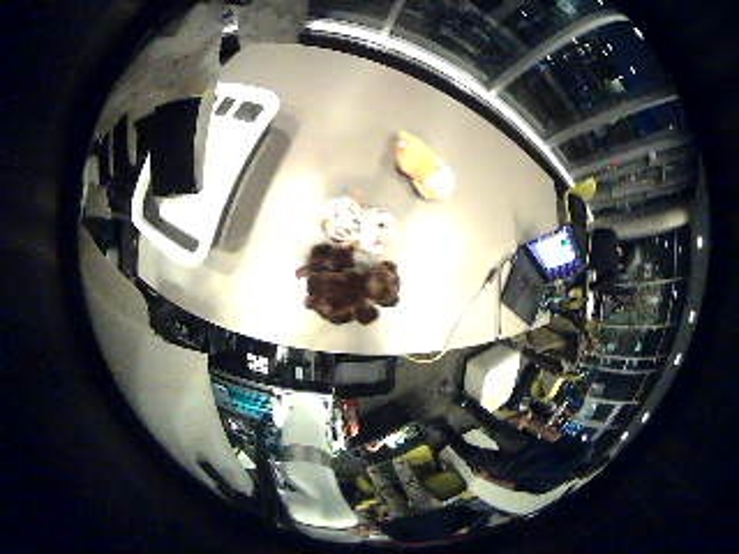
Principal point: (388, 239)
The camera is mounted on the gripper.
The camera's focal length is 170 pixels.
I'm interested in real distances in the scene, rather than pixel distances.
d(point (426, 368), point (513, 151)):
62.5 inches.
sensor-to-point (495, 328) distance:
21.6 inches.
point (426, 368) range from camera:
44.5 inches.
depth reading for point (370, 213):
14.3 inches.
distance point (495, 328) to point (269, 292):
29.4 inches.
point (509, 211) compared to point (269, 292), nearer:
Point (269, 292).
point (513, 151)-to-point (511, 107) depth gap:
34.2 inches.
